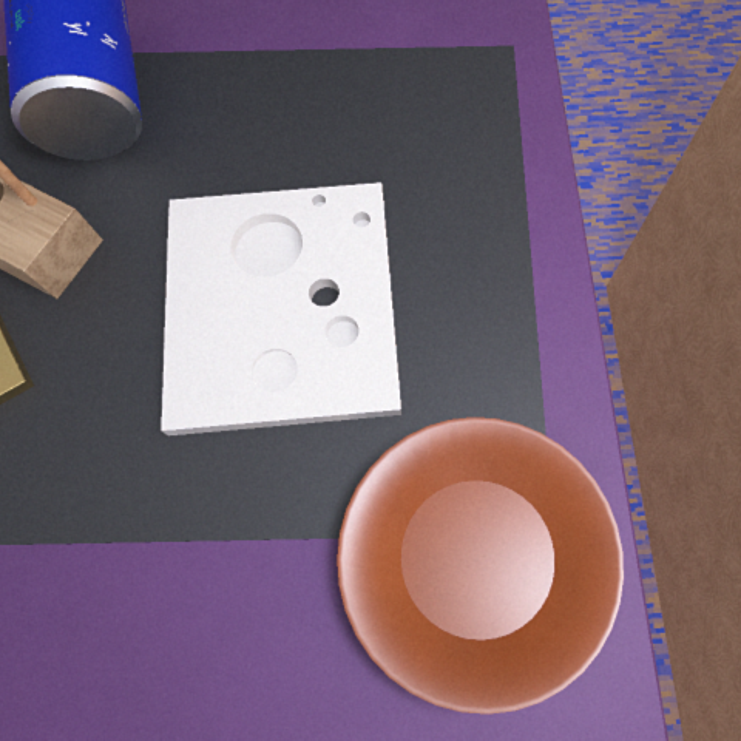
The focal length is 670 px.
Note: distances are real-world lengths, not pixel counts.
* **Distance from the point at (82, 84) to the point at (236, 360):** 18.7 cm
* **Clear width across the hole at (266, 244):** 4.5 cm
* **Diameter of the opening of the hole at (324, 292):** 1.9 cm
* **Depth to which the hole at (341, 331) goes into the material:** 1.0 cm
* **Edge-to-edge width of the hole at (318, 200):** 0.9 cm
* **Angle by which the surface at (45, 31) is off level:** 1°
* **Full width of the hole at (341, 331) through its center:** 2.1 cm
